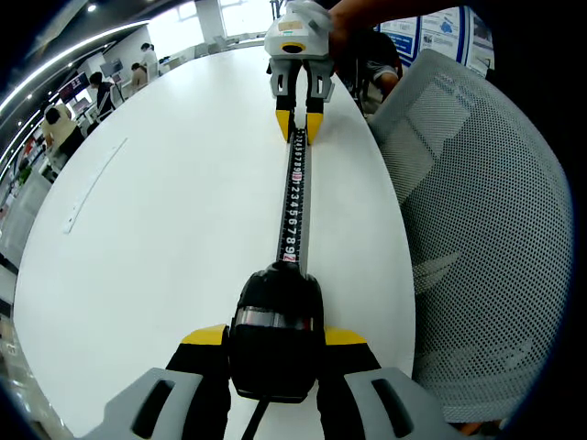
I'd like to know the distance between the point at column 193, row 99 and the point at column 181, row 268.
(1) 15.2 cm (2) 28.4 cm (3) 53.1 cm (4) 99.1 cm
3
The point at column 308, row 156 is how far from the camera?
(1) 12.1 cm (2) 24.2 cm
2
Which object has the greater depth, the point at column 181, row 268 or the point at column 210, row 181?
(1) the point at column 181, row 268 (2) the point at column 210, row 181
2
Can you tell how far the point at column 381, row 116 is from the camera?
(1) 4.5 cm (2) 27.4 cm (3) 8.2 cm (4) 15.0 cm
2
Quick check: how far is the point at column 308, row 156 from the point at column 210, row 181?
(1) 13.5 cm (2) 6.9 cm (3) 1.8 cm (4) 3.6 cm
1
